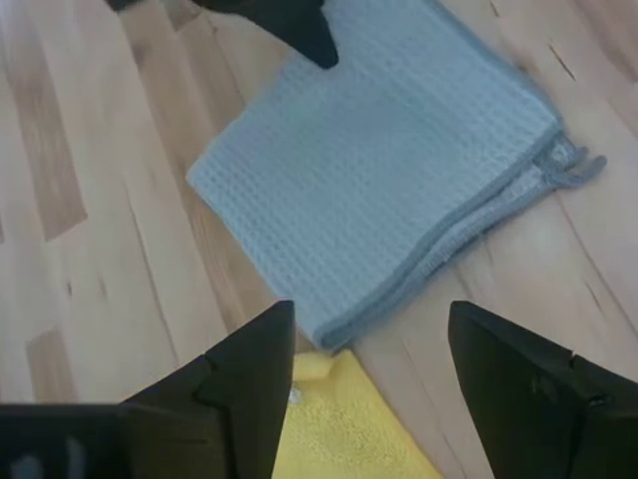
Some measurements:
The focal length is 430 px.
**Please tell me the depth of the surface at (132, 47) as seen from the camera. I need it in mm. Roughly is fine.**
about 388 mm

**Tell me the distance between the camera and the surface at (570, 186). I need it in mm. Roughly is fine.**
about 250 mm

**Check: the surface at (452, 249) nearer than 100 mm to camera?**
no

